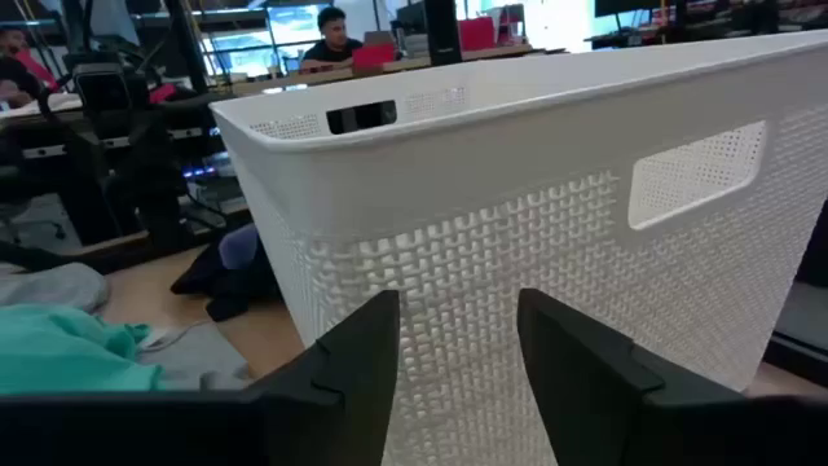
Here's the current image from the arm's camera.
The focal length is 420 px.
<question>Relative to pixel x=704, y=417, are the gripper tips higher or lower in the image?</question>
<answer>Higher.</answer>
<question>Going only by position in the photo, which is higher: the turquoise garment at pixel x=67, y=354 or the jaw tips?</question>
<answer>The jaw tips.</answer>
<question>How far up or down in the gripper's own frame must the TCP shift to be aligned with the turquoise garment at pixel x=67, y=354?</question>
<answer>Down by 0.134 m.</answer>
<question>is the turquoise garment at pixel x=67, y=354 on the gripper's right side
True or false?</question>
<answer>False.</answer>
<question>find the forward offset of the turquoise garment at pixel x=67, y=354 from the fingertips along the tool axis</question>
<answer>0.160 m.</answer>
